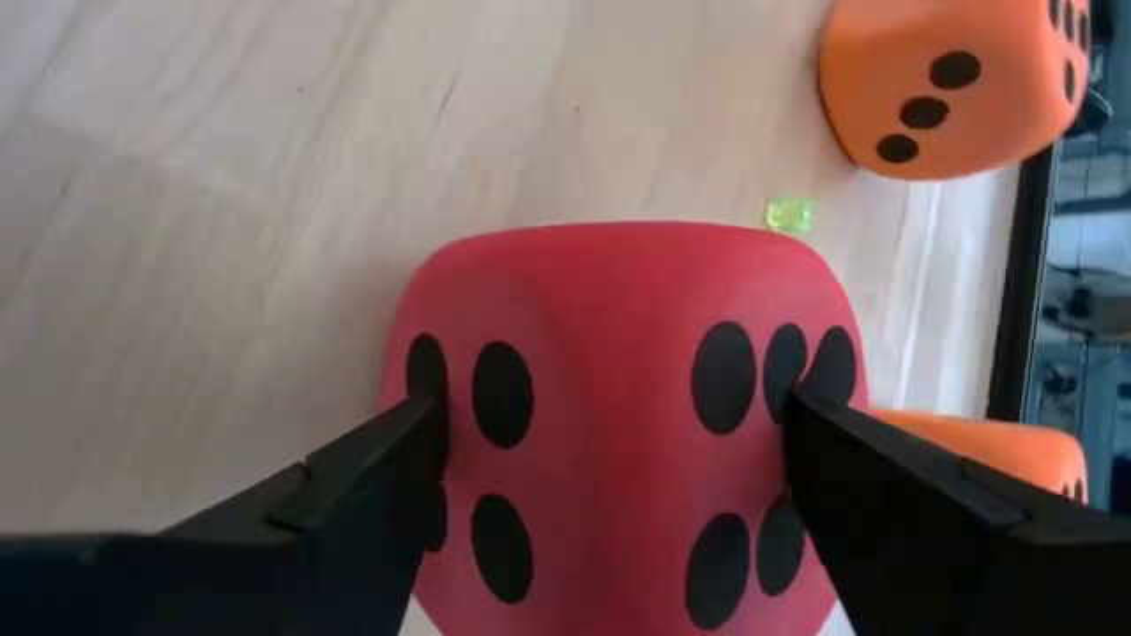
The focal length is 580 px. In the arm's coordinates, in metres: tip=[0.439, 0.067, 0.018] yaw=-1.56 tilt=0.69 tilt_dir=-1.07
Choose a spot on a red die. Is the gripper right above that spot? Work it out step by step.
Red die: at (619, 338)
Spot straight below the gripper: (619, 413)
Error right in the image ≈ -0.017 m
Error up in the image ≈ 0.016 m
Image right, in the arm's axes = (cos(yaw), sin(yaw)) = (cos(-1.56), sin(-1.56)) = (0.011, -1.000)
Image up, in the arm's axes = (-sin(yaw), cos(yaw)) = (1.000, 0.011)
Move = error right · image right + error up · image up = -0.017 · (0.011, -1.000) + 0.016 · (1.000, 0.011) = (0.016, 0.017) m
Goal = tip + move = (0.439, 0.067) + (0.016, 0.017) = (0.455, 0.084) m
Distance to move = √(0.016² + 0.017²) = 0.023 m
Lined up (within 0.02 m)? 0.023 ≥ 0.02, so no
